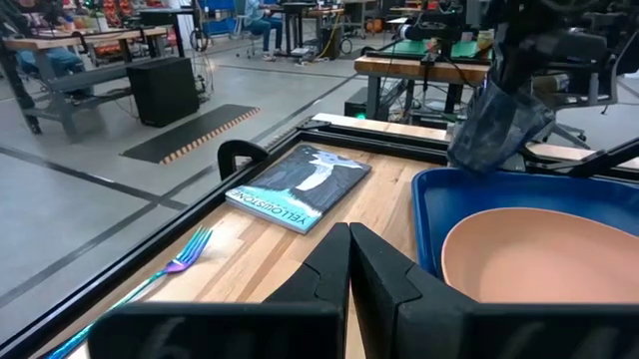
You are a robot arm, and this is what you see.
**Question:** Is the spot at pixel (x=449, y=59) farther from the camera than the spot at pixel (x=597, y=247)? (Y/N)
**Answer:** Y

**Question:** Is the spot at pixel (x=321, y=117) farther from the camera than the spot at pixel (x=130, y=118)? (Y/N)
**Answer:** N

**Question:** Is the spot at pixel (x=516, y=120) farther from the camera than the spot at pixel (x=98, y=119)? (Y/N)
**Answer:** N

